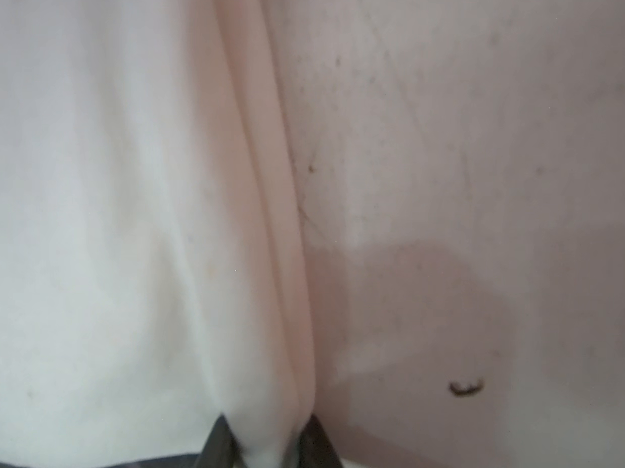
The 3D distance between point (9,66) and point (134,158) comes to 30 millimeters.
Point (183,395) is at a depth of 86 millimeters.
The Euclidean distance from point (465,357) to point (183,395) measures 69 millimeters.
The vector from point (328,334) to point (433,262) has a length of 29 millimeters.
The distance from the camera to point (134,158) is 59 millimeters.
